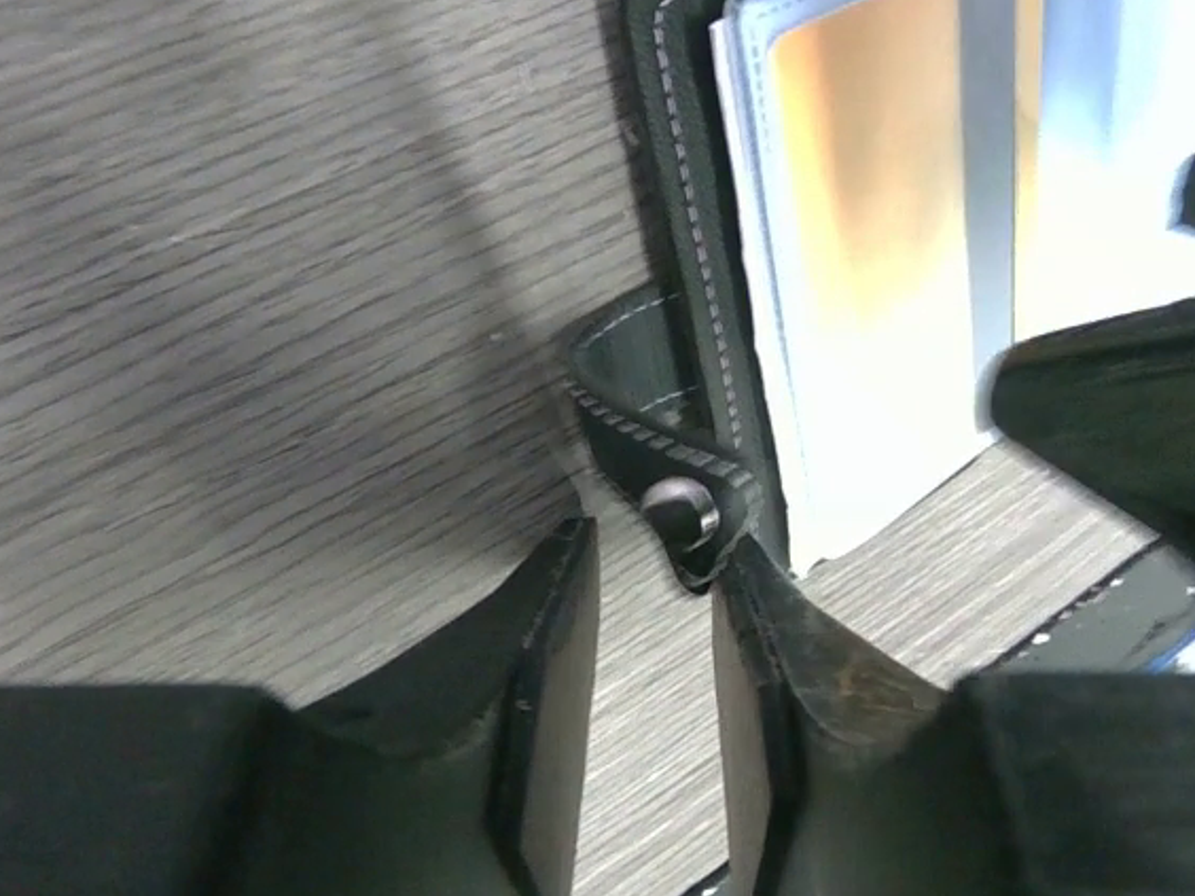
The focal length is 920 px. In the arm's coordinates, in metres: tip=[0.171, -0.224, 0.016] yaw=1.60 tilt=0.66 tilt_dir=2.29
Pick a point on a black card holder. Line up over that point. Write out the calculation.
Black card holder: pixel (662, 367)
Where the gripper would land: (622, 519)
Error right in the picture ≈ 0.005 m
Error up in the picture ≈ 0.028 m
Picture right, in the arm's axes = (cos(yaw), sin(yaw)) = (cos(1.60), sin(1.60)) = (-0.029, 1.000)
Picture up, in the arm's axes = (-sin(yaw), cos(yaw)) = (-1.000, -0.029)
Move = error right * picture right + error up * picture up = 0.005 * (-0.029, 1.000) + 0.028 * (-1.000, -0.029) = (-0.028, 0.004) m
Goal = tip + move = (0.171, -0.224) + (-0.028, 0.004) = (0.143, -0.220) m
Length of the move = sqrt((-0.028)^2 + 0.004^2) = 0.028 m
Lined up before the move (within 0.02 m)? 0.028 >= 0.02, so no
